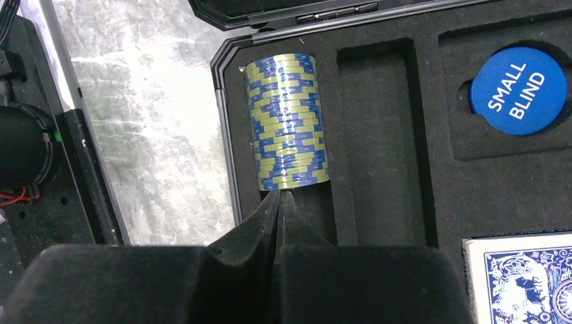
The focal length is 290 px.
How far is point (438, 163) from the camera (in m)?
0.151
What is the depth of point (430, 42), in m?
0.150
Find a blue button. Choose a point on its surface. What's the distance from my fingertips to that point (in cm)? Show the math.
Where the fingertips would meet: pixel (279, 197), depth ≈ 14.9 cm
Blue button: pixel (519, 87), depth ≈ 16.0 cm
Ahead = object depth − fingertip depth = 16.0 − 14.9 = 1.1 cm
Right of the fingertips ≈ 13.1 cm
Down from the fingertips ≈ -5.9 cm
Straight-line distance = √(ahead² + right² + down²) = √(1.1² + 13.1² + (-5.9)²) = 14.4 cm
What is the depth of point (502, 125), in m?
0.161
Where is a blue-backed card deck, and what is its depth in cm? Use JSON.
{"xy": [519, 264], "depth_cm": 14.2}
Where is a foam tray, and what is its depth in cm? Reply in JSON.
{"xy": [440, 181], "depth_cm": 15.1}
